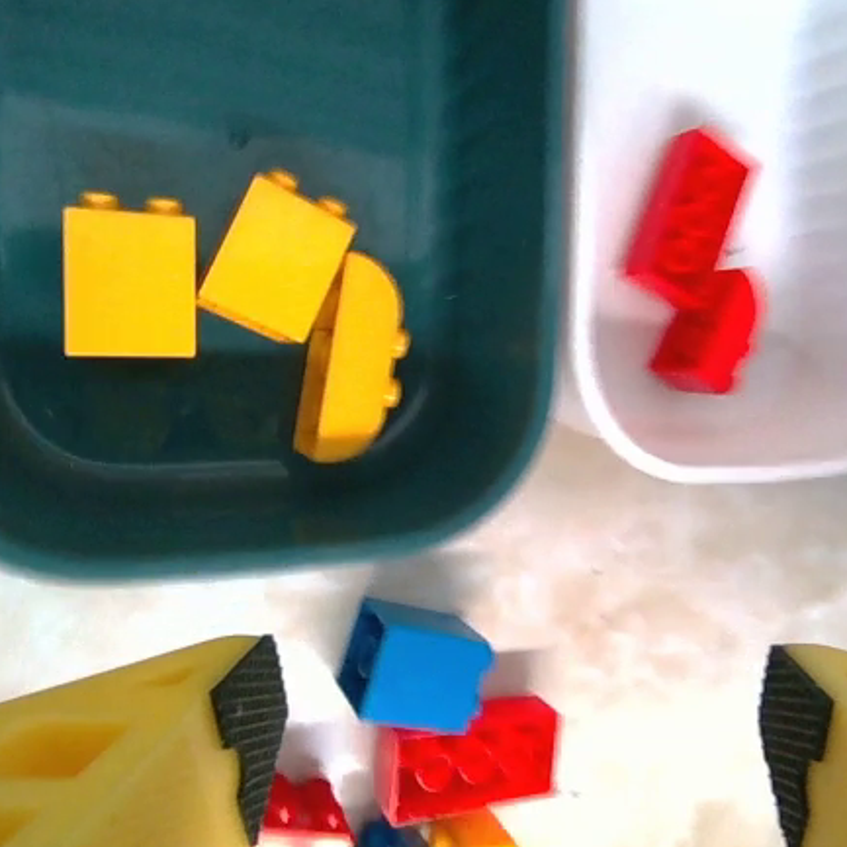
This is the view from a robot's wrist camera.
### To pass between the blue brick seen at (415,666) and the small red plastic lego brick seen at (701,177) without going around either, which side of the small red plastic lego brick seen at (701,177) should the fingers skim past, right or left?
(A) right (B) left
B

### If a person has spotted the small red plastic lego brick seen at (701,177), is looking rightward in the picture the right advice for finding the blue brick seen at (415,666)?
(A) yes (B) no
B

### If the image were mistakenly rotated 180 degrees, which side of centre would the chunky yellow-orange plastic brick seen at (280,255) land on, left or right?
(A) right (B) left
A

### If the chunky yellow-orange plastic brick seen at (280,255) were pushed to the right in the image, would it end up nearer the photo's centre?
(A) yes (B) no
A

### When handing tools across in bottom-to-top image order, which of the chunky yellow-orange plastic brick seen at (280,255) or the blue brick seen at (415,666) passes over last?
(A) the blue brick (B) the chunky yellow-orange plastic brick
B

